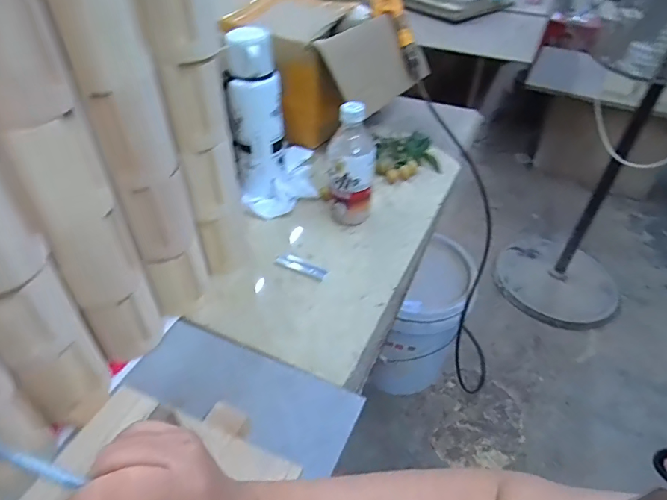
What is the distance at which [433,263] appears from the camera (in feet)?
3.77

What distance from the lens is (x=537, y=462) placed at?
1126 millimetres

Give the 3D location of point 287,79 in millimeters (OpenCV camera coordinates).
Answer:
(-83, -309, 812)

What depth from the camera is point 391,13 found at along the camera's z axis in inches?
33.49

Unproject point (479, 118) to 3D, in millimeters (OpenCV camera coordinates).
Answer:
(327, -295, 993)

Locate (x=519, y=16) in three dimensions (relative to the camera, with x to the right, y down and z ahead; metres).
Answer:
(0.608, -0.762, 1.446)

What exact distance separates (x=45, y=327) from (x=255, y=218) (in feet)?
1.17

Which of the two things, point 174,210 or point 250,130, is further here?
point 250,130

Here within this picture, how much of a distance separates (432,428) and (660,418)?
0.65 m

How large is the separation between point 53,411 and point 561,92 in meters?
1.92

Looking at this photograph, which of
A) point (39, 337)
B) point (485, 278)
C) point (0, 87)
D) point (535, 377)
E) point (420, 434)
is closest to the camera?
point (0, 87)

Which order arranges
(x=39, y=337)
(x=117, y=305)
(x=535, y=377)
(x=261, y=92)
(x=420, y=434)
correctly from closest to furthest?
(x=39, y=337) < (x=117, y=305) < (x=261, y=92) < (x=420, y=434) < (x=535, y=377)

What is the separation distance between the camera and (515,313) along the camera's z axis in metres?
1.44

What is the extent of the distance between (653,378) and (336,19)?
4.458ft

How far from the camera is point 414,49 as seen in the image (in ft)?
2.88

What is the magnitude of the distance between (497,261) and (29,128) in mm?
1511

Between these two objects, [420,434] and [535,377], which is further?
[535,377]

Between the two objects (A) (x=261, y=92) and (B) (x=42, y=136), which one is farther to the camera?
(A) (x=261, y=92)

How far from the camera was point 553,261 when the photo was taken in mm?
1547

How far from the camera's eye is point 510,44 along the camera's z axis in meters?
1.48

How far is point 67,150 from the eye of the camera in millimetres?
366

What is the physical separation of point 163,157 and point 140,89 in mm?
69

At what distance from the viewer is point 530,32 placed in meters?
1.46
